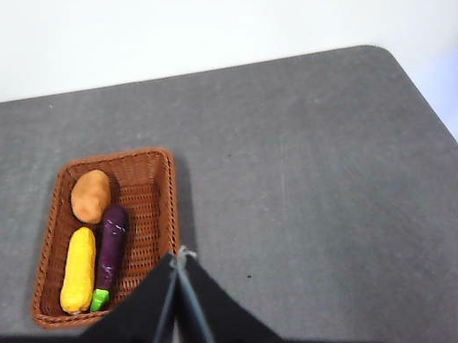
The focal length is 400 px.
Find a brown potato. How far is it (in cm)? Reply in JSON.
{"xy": [91, 190], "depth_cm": 60.3}
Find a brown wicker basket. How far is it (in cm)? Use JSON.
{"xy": [142, 172], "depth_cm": 66.7}
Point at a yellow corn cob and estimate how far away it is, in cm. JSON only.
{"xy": [75, 291], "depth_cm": 51.1}
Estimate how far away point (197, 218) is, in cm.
62.9
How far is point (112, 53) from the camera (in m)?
0.828
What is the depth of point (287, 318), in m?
0.513
